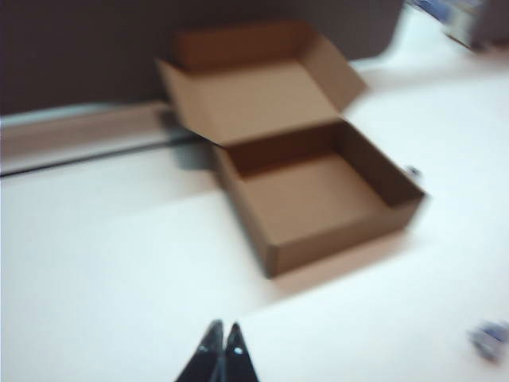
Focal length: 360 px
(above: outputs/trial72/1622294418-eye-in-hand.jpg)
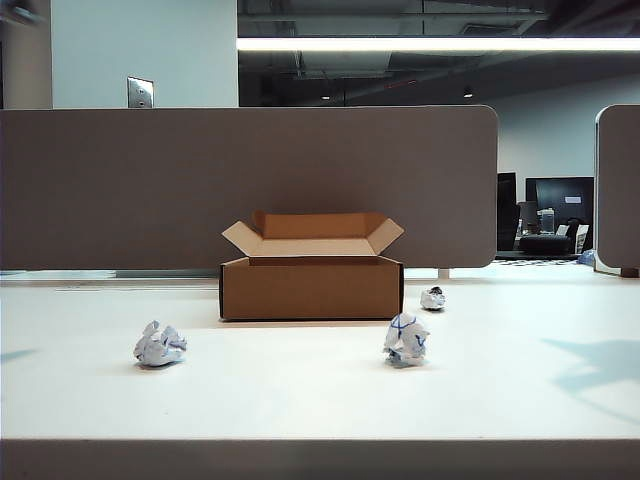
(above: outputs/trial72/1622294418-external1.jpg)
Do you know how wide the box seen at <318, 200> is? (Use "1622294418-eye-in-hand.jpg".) 258 millimetres
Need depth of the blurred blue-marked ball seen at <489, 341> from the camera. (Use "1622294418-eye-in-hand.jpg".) 365 millimetres
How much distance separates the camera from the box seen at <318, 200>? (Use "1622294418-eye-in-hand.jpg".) 503 millimetres
